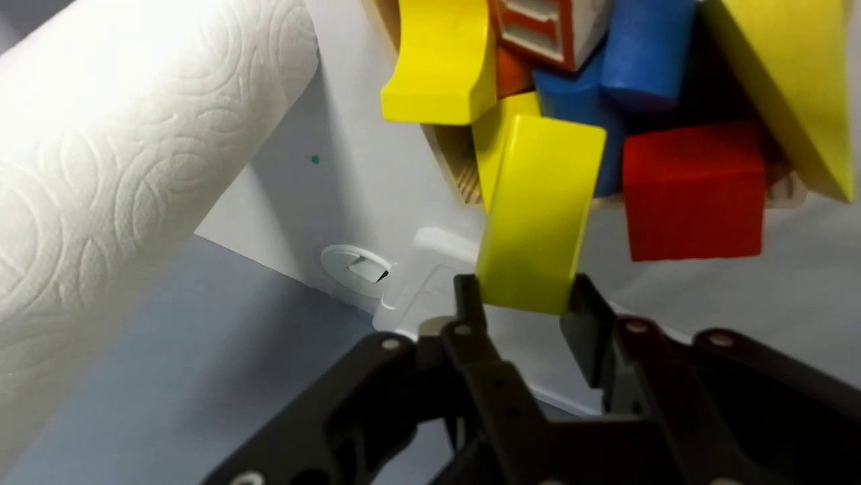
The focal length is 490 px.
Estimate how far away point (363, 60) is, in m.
0.260
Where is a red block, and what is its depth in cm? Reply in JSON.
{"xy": [691, 167], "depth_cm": 15.3}
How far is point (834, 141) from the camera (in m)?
0.121
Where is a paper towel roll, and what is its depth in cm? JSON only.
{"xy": [153, 85], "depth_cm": 18.2}
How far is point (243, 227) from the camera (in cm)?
45.9
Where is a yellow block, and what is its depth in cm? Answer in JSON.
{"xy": [551, 162], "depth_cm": 15.3}
